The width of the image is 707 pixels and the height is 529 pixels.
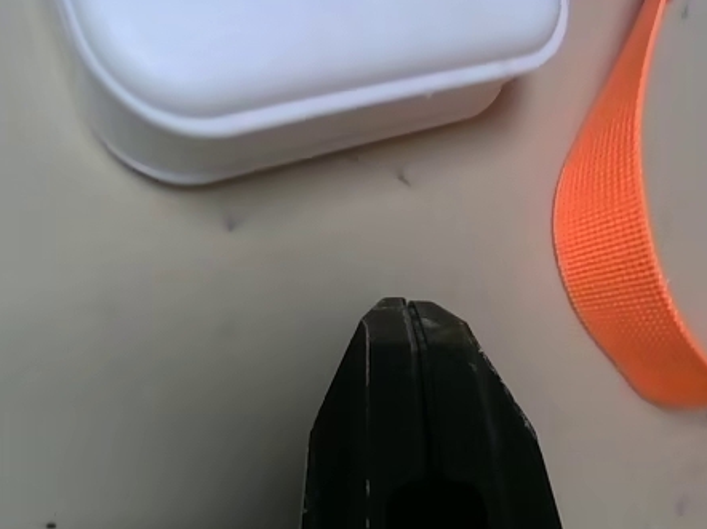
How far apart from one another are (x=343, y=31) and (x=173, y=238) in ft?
0.15

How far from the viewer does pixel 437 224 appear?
0.436 ft

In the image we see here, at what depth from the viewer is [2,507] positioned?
9.6cm

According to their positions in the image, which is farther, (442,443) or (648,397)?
(648,397)

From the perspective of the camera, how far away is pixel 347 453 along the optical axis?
0.09 meters

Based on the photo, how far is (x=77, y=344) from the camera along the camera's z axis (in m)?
0.10

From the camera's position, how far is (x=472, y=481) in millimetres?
78

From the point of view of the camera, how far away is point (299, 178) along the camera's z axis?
4.91 inches

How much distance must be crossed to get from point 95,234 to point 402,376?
2.27 inches

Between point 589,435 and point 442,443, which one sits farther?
point 589,435

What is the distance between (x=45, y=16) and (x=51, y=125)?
0.067ft

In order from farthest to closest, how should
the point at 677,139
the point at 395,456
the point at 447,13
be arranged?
the point at 677,139
the point at 447,13
the point at 395,456

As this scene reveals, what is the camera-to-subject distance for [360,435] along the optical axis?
85mm

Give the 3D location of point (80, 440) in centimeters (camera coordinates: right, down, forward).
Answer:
(-4.4, 2.9, 10.1)

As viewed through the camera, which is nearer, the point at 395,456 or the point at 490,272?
the point at 395,456

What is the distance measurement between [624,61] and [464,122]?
0.140 ft

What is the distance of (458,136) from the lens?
14.0 cm

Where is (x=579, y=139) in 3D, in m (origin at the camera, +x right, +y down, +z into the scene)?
(0.053, -0.029, 0.149)

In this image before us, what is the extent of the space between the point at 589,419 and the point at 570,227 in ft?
0.14

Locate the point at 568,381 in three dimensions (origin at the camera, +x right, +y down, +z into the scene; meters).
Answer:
(0.048, 0.026, 0.139)

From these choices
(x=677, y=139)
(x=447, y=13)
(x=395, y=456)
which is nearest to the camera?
(x=395, y=456)

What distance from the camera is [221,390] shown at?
0.11 meters

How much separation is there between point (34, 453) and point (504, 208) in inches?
4.04
